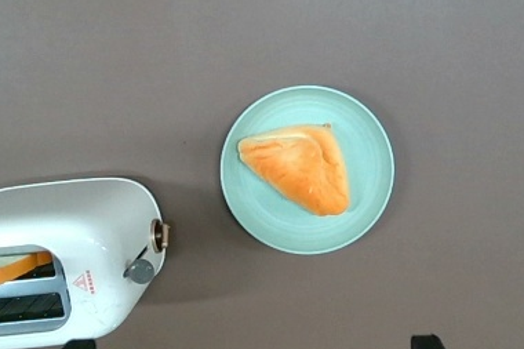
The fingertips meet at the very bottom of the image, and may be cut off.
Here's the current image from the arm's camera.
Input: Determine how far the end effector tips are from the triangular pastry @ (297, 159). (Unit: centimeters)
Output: 43.5cm
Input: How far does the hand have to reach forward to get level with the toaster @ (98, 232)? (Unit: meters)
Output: 0.336m
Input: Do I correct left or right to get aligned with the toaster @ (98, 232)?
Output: Left
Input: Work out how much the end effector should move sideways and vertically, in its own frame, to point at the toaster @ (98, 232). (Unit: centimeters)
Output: Left: 17.5cm, down: 6.8cm
